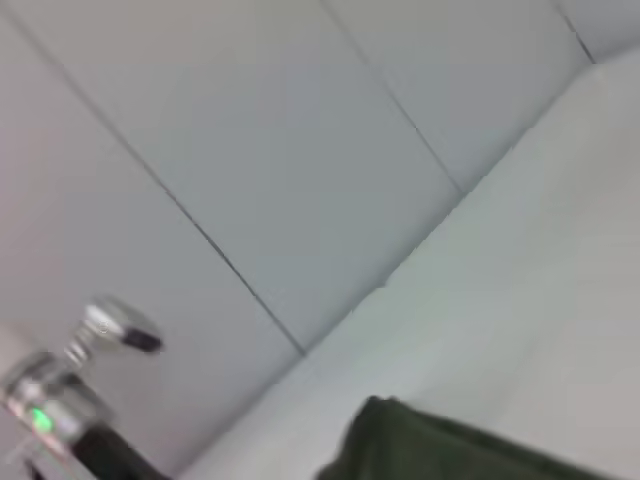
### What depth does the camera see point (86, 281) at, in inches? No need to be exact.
I'd say 33 in.

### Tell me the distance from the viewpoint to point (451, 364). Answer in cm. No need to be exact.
I'd say 61 cm.

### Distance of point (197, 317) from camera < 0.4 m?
nope

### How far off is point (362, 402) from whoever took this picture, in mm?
I'd estimate 672 mm.

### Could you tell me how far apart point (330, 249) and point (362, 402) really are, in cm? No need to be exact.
Approximately 34 cm.

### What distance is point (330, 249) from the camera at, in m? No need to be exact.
The camera is 0.97 m from point (330, 249).

